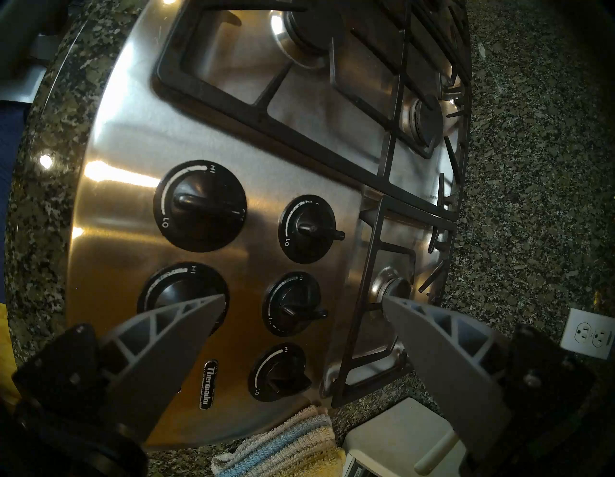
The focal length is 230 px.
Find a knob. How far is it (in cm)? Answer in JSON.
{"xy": [199, 199], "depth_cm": 14.7}
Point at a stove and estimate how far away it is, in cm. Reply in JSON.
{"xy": [274, 161], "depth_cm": 20.2}
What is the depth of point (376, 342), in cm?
32.3
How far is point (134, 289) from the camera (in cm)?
15.0
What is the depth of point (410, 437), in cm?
33.4
